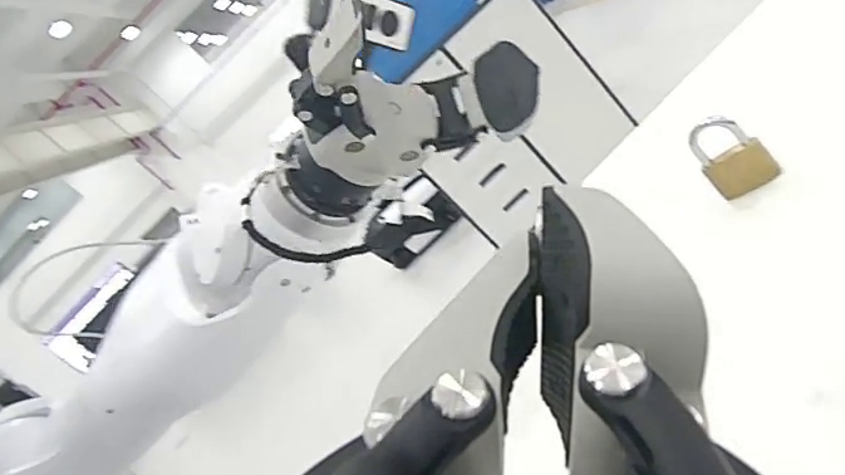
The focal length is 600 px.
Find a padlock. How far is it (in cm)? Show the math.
Location: (745, 167)
Endpoints: (705, 175), (753, 138)
Apparent size = sqrt((753 - 705)^2 + (175 - 138)^2) = 61 px
True size ≈ 3.9 cm
Depth = focal length * true size / apparent size = 600 * 3.9 / 61 = 38.4 cm
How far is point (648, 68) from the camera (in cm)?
341.2
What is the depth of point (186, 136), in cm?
564.9
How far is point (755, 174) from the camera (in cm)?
41.1
